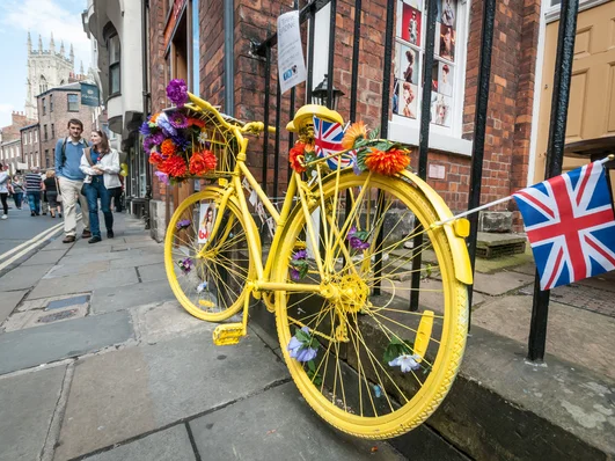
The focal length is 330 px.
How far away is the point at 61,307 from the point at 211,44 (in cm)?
239

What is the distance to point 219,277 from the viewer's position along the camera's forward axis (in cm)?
218

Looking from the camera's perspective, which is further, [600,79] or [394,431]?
[600,79]

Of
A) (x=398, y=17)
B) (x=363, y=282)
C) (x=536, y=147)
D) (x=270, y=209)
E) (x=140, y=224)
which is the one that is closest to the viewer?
(x=363, y=282)

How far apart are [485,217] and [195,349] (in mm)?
3085

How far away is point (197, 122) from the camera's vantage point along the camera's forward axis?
6.09 ft

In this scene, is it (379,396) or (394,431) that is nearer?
(394,431)

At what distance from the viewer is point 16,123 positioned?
4843 cm

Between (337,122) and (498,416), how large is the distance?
977 millimetres

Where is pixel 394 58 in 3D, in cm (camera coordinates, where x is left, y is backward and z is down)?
(-82, -314, -163)

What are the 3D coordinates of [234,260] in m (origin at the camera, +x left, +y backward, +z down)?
(0.47, -2.09, 0.19)

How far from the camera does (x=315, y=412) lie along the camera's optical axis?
121cm

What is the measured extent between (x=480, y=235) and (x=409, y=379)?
2203mm

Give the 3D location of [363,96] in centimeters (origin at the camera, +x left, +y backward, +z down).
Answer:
(-47, -279, -113)

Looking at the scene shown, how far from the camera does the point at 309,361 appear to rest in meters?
1.19

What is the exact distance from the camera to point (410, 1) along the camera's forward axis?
3267 mm

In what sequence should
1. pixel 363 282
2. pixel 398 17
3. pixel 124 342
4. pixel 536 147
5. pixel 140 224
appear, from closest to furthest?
pixel 363 282, pixel 124 342, pixel 398 17, pixel 536 147, pixel 140 224

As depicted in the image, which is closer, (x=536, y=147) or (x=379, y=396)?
(x=379, y=396)

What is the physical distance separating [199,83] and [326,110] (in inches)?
109

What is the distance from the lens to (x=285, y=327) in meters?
1.32

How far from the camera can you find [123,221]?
28.2 ft

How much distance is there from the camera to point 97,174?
15.3 feet

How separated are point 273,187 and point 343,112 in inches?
40.8
